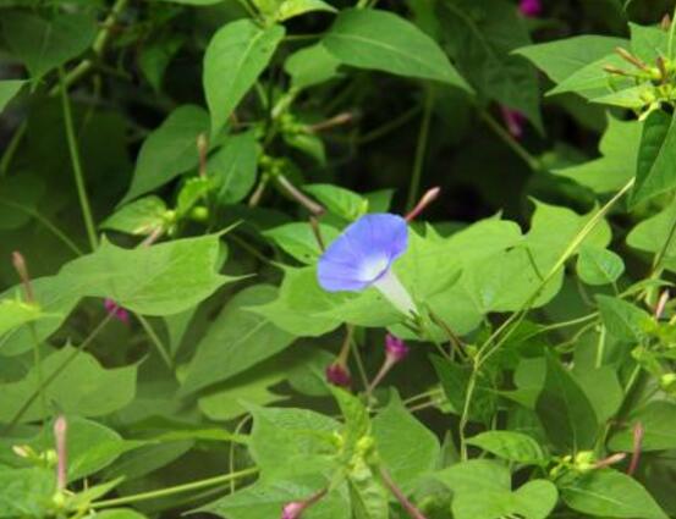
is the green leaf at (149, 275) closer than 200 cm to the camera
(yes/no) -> Yes.
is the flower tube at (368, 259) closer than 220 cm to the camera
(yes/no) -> Yes.
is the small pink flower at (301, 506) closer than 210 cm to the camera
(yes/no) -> Yes.
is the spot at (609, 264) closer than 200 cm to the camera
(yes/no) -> Yes.
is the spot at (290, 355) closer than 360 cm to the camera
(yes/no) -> Yes.
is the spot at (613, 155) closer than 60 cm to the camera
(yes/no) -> No.
